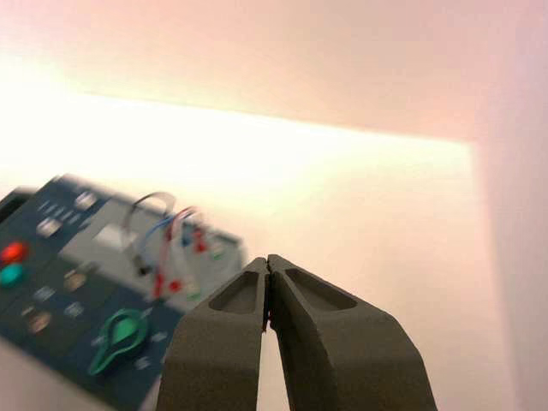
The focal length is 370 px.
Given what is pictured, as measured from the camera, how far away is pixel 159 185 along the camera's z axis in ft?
2.066

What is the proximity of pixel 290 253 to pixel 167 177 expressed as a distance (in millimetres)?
269

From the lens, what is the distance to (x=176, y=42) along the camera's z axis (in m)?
0.673

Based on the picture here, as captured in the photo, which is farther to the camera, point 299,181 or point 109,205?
point 299,181

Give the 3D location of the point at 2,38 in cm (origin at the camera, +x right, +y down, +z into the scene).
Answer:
(-58.8, -36.3, 73.6)

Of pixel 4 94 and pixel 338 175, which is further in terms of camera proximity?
pixel 4 94

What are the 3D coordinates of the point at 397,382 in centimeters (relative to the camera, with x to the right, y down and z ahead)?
(2.4, 3.4, 7.2)

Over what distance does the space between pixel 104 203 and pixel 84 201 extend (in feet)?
0.098

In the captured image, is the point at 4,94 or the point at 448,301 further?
the point at 4,94

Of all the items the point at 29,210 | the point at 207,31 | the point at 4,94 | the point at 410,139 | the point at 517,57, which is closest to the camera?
the point at 29,210

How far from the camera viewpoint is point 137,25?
66.3cm

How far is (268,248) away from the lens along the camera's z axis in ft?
1.782

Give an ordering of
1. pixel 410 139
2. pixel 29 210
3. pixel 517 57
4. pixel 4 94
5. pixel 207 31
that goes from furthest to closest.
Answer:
pixel 4 94
pixel 410 139
pixel 207 31
pixel 517 57
pixel 29 210

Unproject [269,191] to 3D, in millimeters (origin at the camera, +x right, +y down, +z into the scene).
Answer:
(-9, -24, 624)

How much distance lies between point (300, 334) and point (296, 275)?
27mm

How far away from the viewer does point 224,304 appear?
9.0cm

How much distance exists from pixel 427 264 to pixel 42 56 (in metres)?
0.859

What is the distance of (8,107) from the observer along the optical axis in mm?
792

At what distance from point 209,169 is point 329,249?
0.265 metres

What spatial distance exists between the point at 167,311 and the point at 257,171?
33.5cm

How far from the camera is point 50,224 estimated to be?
0.458m

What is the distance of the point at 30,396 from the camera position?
39.7 cm

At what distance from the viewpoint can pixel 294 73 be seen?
67.6 cm
